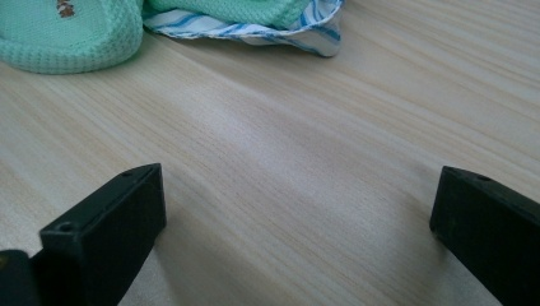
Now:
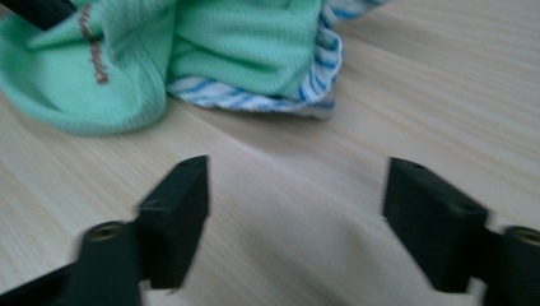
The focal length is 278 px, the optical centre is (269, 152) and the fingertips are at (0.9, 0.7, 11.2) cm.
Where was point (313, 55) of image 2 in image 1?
out of view
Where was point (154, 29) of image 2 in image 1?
out of view
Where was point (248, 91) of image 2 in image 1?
[241, 22]
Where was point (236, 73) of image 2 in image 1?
[227, 2]
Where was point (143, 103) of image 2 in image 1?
[114, 29]
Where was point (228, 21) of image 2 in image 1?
out of view
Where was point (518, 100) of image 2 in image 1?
out of view
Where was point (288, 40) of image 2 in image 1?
out of view
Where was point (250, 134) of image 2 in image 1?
[244, 73]
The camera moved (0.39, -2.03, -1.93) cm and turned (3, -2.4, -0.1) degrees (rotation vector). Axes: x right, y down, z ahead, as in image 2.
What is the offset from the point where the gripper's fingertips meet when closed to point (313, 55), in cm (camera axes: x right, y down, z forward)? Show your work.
In image 1: out of view, so can't triangulate
Depth ≈ 14.8 cm
Right of the camera = (x - centre x) × depth / focal length = (313 - 269) × 14.8 / 278 = 2.3 cm
Down from the camera = (y - centre y) × depth / focal length = (55 - 152) × 14.8 / 278 = -5.2 cm
Offset = (right, down, depth) - fingertips = (2.3, -5.2, 14.8) - (0.9, 0.7, 11.2) = (1.4, -5.9, 3.6) cm
Between the fingers? no
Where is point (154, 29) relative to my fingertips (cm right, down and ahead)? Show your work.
In image 1: out of view, so can't triangulate
Depth ≈ 15.1 cm
Right of the camera = (x - centre x) × depth / focal length = (154 - 269) × 15.1 / 278 = -6.2 cm
Down from the camera = (y - centre y) × depth / focal length = (29 - 152) × 15.1 / 278 = -6.7 cm
Offset = (right, down, depth) - fingertips = (-6.2, -6.7, 15.1) - (0.9, 0.7, 11.2) = (-7.1, -7.4, 3.9) cm
Between the fingers? no
